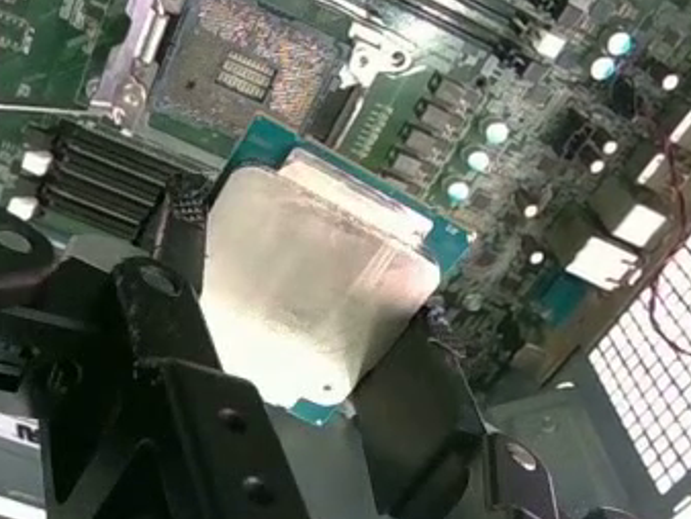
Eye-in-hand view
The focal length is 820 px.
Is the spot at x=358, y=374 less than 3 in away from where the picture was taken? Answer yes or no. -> No
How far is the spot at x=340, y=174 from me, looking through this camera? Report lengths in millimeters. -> 145
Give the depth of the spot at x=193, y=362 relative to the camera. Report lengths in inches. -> 3.6
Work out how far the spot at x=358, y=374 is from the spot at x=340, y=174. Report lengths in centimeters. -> 3.7
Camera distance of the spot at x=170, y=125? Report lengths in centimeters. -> 30.4
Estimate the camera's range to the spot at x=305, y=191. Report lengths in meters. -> 0.141
